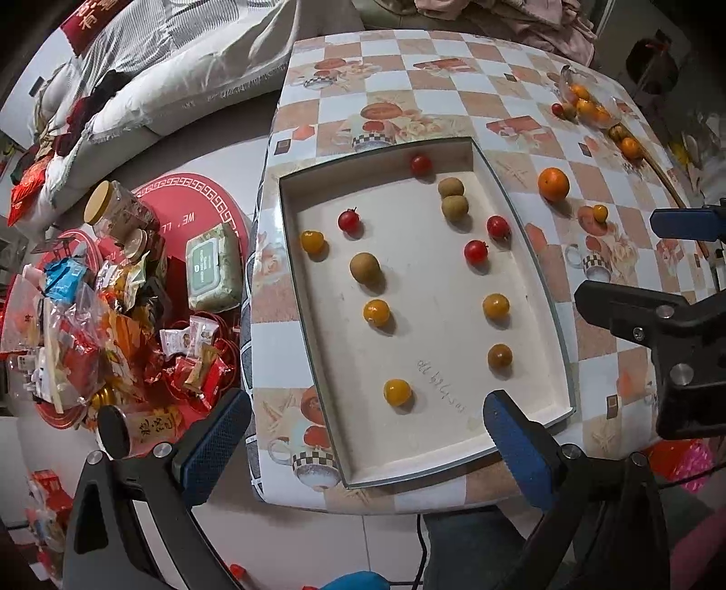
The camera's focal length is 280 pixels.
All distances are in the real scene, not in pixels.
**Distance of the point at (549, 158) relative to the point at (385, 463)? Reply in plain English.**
A straight line from the point at (385, 463) to the point at (549, 158) would be 0.402m long.

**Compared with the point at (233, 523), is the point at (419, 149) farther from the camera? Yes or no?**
no

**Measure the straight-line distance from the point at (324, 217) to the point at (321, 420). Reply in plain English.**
Between the point at (324, 217) and the point at (321, 420), the distance is 0.197m.

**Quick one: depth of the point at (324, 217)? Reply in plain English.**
The camera depth at the point at (324, 217) is 0.272m.

